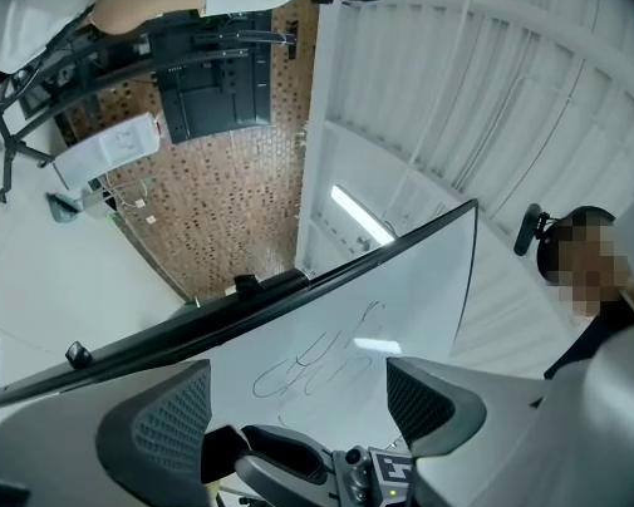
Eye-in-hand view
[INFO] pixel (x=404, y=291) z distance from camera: 31.7 cm
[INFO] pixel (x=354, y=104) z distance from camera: 193.7 cm
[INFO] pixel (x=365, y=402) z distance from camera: 35.9 cm
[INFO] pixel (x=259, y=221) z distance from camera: 276.5 cm
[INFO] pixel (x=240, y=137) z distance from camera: 177.3 cm
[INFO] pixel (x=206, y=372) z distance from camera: 7.3 cm
